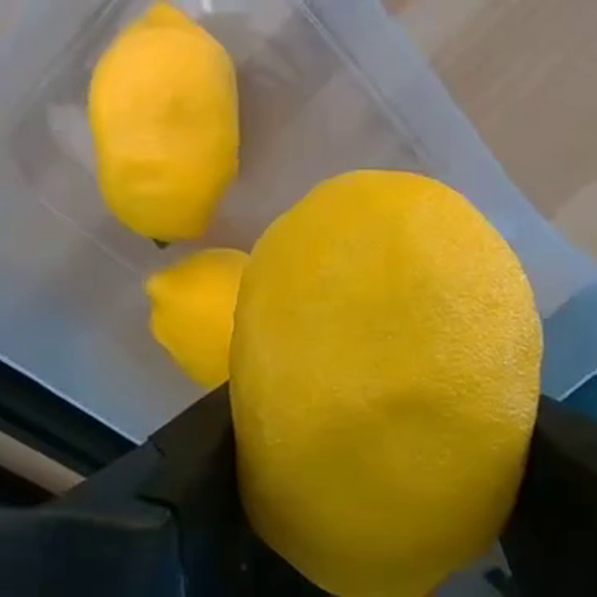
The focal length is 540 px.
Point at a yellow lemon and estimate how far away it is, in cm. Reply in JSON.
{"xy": [387, 382], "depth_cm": 7.1}
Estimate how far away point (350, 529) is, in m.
0.073
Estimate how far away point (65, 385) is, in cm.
23.2
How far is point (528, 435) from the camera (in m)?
0.076
